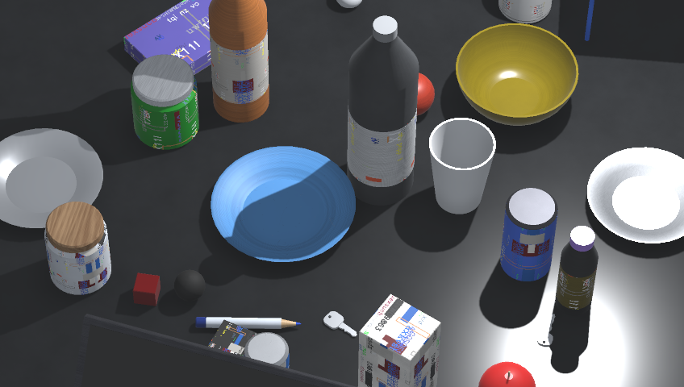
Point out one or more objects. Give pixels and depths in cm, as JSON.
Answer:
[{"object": "jar", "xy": [77, 248], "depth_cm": 306.1}, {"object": "key", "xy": [338, 322], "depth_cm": 311.5}]

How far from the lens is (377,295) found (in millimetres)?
3145

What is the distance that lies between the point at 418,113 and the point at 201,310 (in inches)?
16.42

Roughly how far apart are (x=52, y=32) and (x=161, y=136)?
0.877 feet

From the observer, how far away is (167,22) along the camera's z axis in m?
3.38

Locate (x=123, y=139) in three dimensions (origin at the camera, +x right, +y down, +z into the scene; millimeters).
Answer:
(-294, -72, 3295)

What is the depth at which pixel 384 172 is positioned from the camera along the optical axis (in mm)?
3176

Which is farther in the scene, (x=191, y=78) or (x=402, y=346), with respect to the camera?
(x=191, y=78)

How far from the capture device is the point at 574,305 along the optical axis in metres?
3.11

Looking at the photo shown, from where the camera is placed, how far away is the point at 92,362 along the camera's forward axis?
291.4 cm

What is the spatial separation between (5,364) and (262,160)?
445 millimetres

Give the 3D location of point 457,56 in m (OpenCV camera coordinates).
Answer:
(0.156, -0.184, 3.307)

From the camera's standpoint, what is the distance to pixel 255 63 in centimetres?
322.6

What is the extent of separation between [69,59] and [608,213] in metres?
0.77

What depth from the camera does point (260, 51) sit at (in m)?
3.22

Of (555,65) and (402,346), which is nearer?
(402,346)

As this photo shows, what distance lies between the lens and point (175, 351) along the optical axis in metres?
2.88

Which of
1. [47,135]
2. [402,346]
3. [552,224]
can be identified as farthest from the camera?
[47,135]
